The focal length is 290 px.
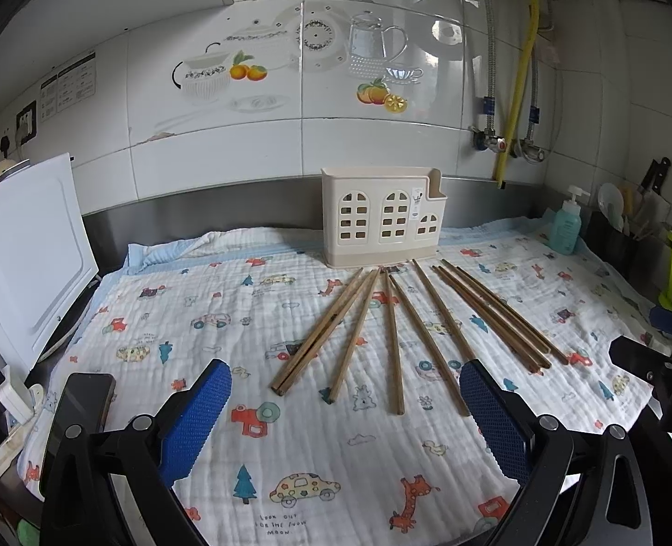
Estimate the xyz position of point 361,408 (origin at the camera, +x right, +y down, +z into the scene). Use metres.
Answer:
(0.021, 0.117, 0.227)

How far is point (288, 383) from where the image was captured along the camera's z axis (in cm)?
24.5

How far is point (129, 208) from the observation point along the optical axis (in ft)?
1.404

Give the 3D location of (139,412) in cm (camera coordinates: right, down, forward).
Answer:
(-19.0, 13.1, 20.2)

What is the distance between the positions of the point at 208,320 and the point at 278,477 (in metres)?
0.212

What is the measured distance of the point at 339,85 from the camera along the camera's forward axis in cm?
42.9

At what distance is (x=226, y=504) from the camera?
144mm

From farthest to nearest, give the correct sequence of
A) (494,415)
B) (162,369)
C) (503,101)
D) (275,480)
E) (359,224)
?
(503,101) → (359,224) → (162,369) → (275,480) → (494,415)

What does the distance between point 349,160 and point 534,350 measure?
43.5 cm

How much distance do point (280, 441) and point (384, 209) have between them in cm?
31.9

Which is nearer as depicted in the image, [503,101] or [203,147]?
[203,147]

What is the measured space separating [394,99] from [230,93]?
0.972 feet

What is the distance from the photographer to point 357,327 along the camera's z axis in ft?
1.014

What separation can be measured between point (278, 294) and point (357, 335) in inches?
4.93

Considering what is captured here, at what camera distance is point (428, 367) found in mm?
263

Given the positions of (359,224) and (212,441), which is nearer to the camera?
(212,441)

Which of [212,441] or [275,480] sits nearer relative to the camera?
[275,480]

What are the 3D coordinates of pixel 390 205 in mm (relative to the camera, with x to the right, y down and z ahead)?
(77, -96, 393)

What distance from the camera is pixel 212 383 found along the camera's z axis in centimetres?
9.3

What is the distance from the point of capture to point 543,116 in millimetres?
510

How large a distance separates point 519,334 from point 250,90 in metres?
0.548

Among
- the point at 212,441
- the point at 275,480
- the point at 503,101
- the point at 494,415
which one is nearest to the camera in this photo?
the point at 494,415

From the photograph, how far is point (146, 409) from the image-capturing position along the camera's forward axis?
0.677ft
